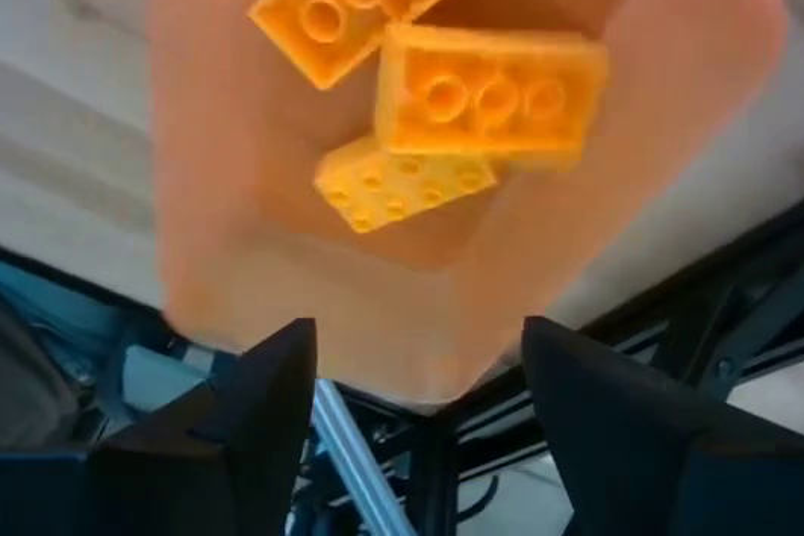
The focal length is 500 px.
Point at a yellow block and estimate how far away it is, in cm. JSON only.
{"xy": [486, 91], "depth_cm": 15.0}
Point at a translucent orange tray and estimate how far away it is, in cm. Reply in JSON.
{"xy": [420, 291], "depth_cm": 23.6}
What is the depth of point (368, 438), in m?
0.354
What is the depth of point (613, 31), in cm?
14.9
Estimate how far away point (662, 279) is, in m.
0.227
